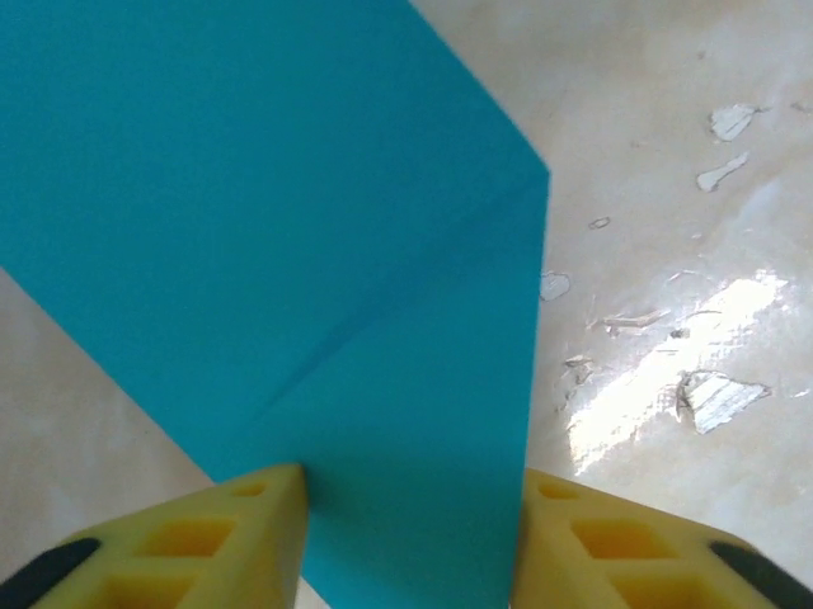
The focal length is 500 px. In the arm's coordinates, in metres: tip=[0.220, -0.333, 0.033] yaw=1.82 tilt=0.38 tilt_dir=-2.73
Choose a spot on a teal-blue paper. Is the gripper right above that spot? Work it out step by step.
Teal-blue paper: at (272, 206)
Where the gripper would land: (402, 490)
Offset right in the image ≈ -0.027 m
Offset up in the image ≈ 0.054 m
Image right, in the arm's axes = (cos(yaw), sin(yaw)) = (cos(1.82), sin(1.82)) = (-0.247, 0.969)
Image up, in the arm's axes = (-sin(yaw), cos(yaw)) = (-0.969, -0.247)
Move = offset right · image right + offset up · image up = -0.027 · (-0.247, 0.969) + 0.054 · (-0.969, -0.247) = (-0.046, -0.040) m
Target = tip + move = (0.220, -0.333) + (-0.046, -0.040) = (0.174, -0.373) m
Distance to move = √((-0.046)² + (-0.040)²) = 0.061 m
Lined up (within 0.02 m)? 0.061 ≥ 0.02, so no
